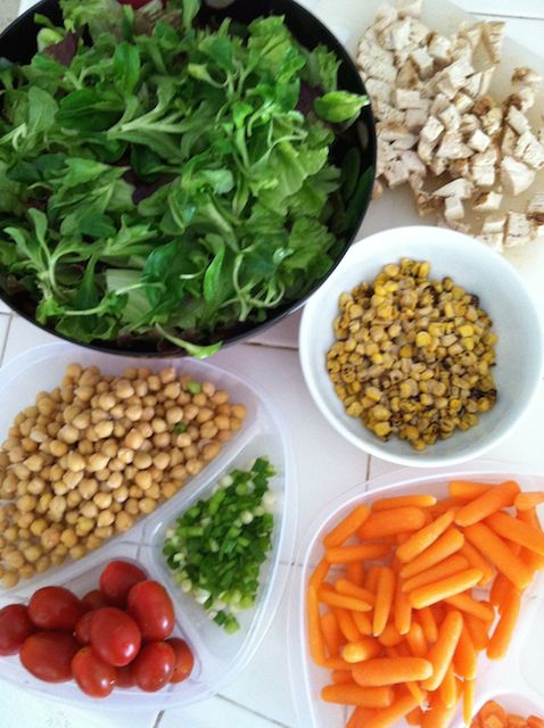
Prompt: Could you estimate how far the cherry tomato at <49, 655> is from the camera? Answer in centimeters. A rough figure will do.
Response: 66

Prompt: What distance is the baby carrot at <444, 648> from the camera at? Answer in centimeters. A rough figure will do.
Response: 65

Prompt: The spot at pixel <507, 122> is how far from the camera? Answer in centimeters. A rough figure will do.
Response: 70

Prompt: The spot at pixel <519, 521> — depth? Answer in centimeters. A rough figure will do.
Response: 67

